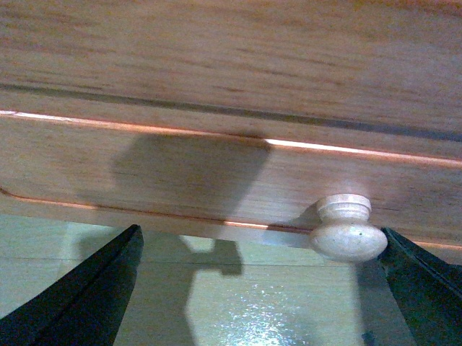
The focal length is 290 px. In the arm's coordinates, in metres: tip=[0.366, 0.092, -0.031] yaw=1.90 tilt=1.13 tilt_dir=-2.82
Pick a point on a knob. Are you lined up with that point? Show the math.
Knob: pixel (345, 238)
Where the gripper would land if it went straight down: (226, 335)
Error right in the picture ≈ 0.023 m
Error up in the picture ≈ -0.008 m (as if seen from straight overhead; perspective puts the point's pixel above the landing spot)
Picture right, in the arm's axes = (cos(yaw), sin(yaw)) = (cos(1.90), sin(1.90)) = (-0.323, 0.946)
Picture up, in the arm's axes = (-sin(yaw), cos(yaw)) = (-0.946, -0.323)
Move = error right × picture right + error up × picture up = 0.023 × (-0.323, 0.946) + (-0.008) × (-0.946, -0.323) = (0.000, 0.024) m
Goal = tip + move = (0.366, 0.092) + (0.000, 0.024) = (0.366, 0.116) m
Distance to move = √(0.000² + 0.024²) = 0.024 m
Lined up (within 0.02 m)? 0.024 ≥ 0.02, so no
